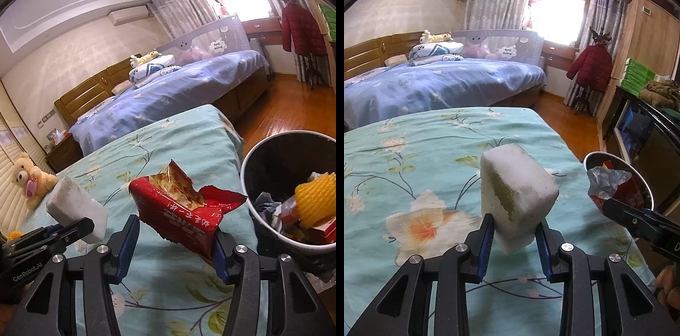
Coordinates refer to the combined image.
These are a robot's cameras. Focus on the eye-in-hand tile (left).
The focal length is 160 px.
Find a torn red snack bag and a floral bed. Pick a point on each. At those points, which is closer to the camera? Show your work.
Torn red snack bag: at (182, 209), depth ≈ 9.5 cm
Floral bed: at (166, 133), depth ≈ 34.5 cm
Comparison: 9.5 < 34.5
Closer to the camera: torn red snack bag
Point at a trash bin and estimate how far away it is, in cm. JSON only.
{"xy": [244, 177], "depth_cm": 19.4}
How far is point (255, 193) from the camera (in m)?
0.23
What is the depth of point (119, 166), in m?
0.34
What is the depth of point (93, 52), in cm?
180.1
